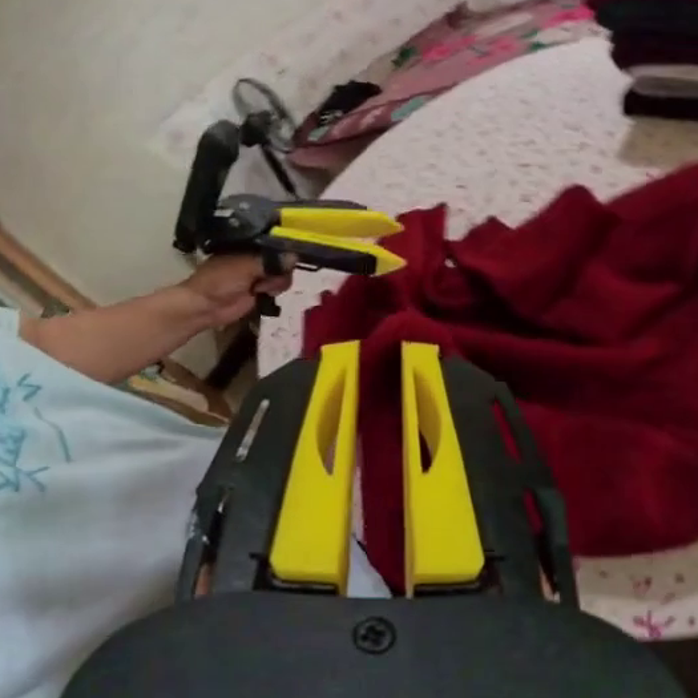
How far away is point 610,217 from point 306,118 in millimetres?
2348

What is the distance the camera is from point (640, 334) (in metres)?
0.266

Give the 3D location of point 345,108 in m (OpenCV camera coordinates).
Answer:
(-0.038, -1.420, 1.951)

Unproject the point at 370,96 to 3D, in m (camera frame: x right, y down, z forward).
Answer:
(0.109, -1.484, 1.909)

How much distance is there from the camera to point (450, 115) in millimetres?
864

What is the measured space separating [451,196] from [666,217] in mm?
400

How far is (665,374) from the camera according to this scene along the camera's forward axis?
23.8cm

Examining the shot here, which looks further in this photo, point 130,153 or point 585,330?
point 130,153

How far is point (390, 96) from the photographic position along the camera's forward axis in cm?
168.1

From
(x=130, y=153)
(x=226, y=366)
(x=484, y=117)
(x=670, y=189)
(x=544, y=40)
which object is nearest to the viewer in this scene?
(x=670, y=189)

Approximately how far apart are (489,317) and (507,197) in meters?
0.272

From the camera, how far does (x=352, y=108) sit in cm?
192.5

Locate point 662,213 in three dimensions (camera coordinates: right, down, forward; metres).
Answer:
(0.306, -0.135, 0.272)

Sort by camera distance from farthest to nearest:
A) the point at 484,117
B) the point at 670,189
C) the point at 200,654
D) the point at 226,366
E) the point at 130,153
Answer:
the point at 226,366 → the point at 130,153 → the point at 484,117 → the point at 670,189 → the point at 200,654

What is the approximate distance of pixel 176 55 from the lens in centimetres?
165.5

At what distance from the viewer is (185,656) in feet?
0.137

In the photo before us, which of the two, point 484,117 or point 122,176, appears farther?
point 122,176

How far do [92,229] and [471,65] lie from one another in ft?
7.212

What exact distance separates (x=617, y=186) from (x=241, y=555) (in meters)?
0.571

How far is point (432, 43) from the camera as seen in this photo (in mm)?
2117

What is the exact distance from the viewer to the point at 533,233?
13.81 inches

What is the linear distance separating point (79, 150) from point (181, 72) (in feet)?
2.429

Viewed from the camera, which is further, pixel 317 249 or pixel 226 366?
pixel 226 366
